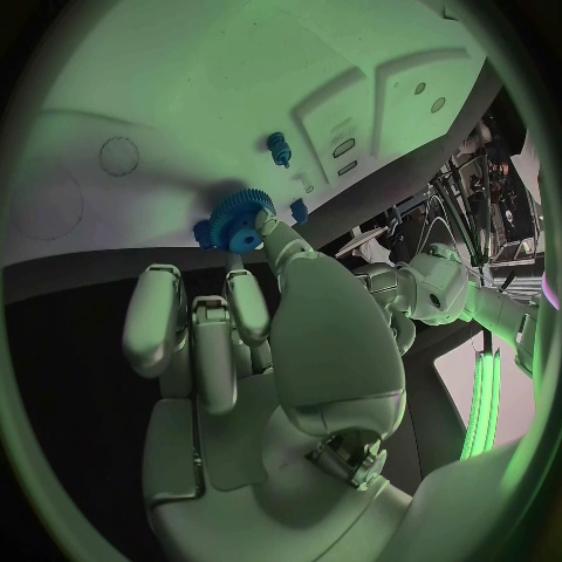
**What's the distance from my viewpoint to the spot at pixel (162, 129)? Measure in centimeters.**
5.3cm

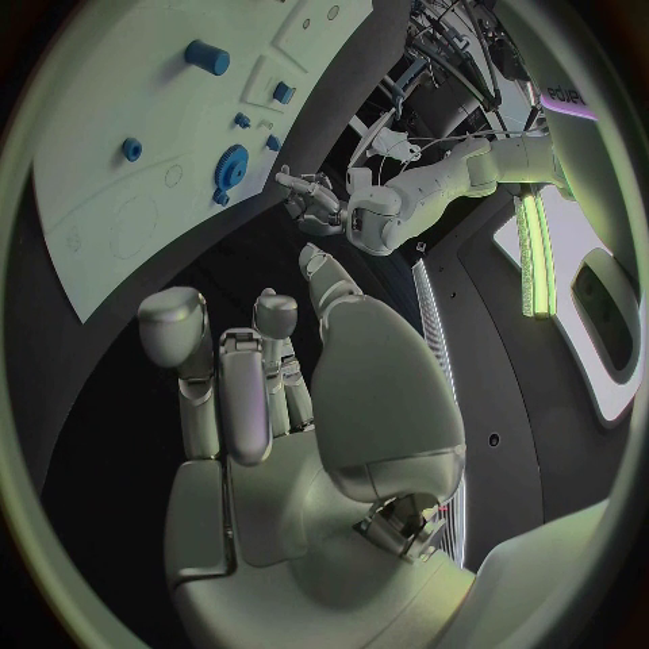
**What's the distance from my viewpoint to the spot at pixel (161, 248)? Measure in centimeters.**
18.7cm

